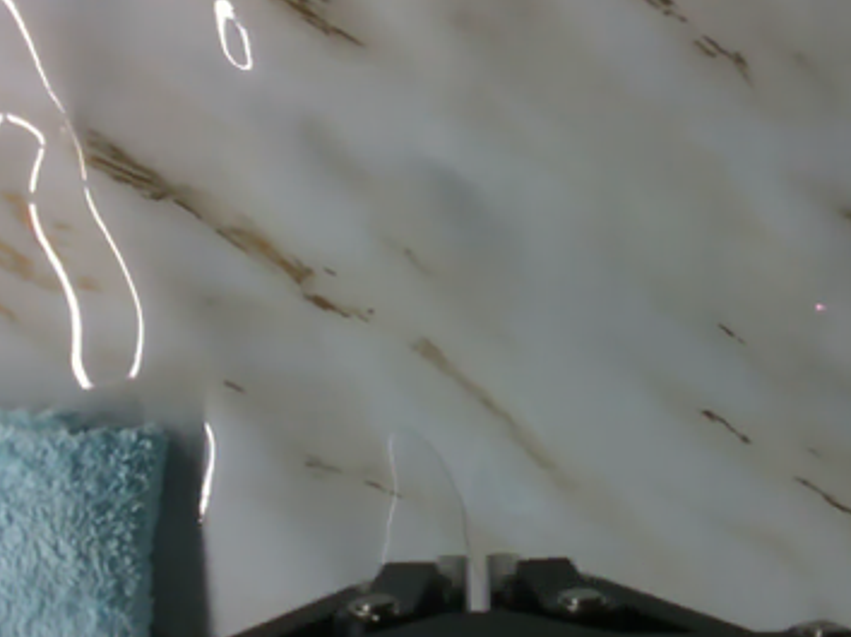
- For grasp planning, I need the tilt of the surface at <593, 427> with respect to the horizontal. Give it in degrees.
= 0
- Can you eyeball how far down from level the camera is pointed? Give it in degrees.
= 86
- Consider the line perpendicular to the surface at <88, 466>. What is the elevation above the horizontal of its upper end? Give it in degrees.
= 60
